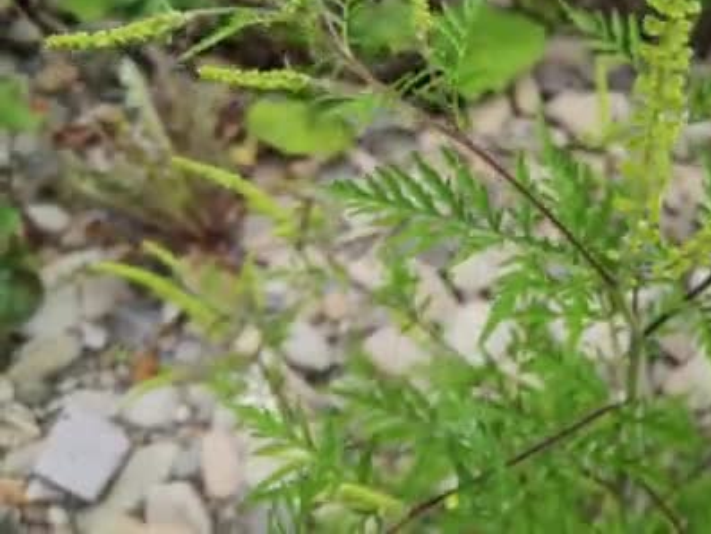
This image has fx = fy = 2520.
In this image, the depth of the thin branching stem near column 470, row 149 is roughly 0.71 m.
